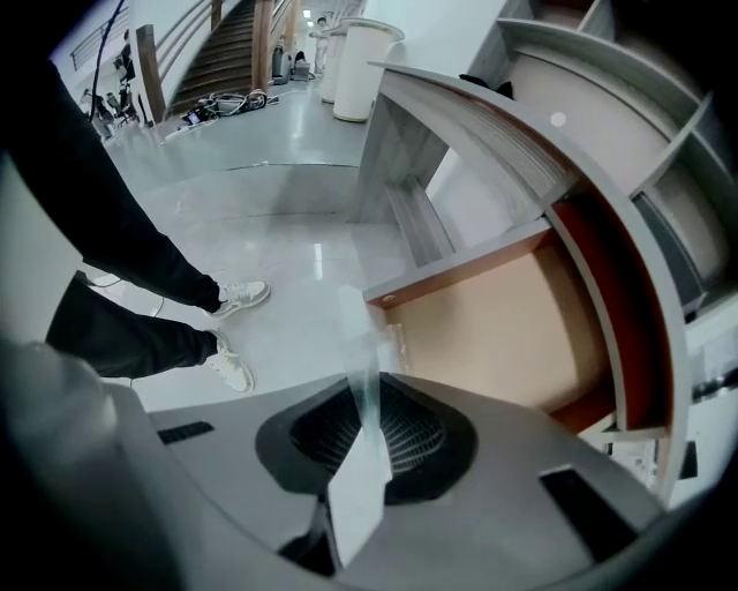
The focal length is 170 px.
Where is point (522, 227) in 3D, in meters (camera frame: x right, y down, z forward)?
(0.141, -0.058, 0.128)

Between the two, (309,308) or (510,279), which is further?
(309,308)

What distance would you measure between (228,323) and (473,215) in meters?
1.042

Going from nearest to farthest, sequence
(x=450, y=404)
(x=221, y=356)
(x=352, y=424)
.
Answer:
(x=450, y=404)
(x=352, y=424)
(x=221, y=356)

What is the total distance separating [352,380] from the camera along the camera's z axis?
9.5 centimetres

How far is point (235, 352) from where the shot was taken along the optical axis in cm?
53.9

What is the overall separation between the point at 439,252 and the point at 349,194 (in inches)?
21.94

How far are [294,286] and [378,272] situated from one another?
381mm

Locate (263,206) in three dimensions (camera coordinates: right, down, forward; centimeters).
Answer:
(-57.2, -43.7, 77.3)

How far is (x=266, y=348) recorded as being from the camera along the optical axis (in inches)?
22.76

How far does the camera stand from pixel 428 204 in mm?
651

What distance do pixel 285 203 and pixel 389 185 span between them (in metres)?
0.534

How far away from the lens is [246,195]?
0.691 metres

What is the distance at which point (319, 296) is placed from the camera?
27.82 inches

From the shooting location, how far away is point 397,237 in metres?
0.923

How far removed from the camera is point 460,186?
2.016 feet

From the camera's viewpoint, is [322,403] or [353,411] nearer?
[322,403]

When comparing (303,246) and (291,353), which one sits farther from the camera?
(303,246)

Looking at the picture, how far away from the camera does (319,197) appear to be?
0.813 meters

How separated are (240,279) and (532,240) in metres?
0.907

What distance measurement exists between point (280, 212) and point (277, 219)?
5.0 centimetres

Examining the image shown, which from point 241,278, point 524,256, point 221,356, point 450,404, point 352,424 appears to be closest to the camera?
point 450,404

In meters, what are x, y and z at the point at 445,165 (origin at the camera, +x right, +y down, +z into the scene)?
(0.338, -0.575, 0.673)
